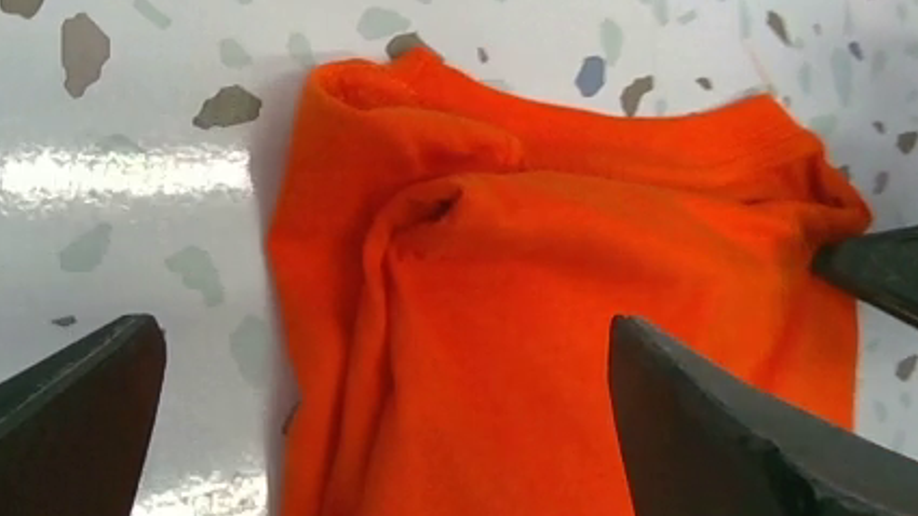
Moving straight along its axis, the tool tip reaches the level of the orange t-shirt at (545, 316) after 0.059 m.
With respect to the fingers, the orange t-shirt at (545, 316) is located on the right.
